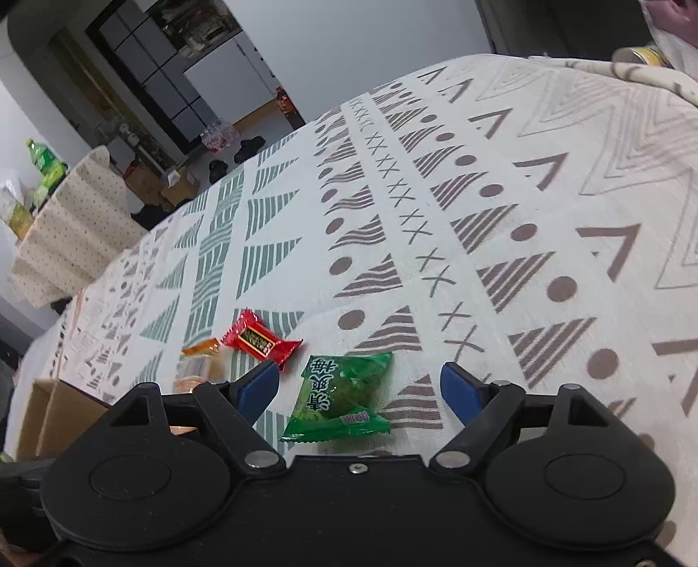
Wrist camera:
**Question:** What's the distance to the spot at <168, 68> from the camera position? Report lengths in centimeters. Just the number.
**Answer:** 213.9

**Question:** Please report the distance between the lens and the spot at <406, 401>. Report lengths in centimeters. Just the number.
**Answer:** 16.2

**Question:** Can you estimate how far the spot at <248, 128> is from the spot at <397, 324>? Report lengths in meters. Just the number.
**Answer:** 2.579

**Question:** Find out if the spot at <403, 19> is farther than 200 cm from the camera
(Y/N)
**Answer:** N

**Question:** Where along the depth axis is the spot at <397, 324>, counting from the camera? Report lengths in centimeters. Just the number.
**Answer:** 19.2

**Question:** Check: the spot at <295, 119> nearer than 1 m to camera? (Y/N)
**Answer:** N

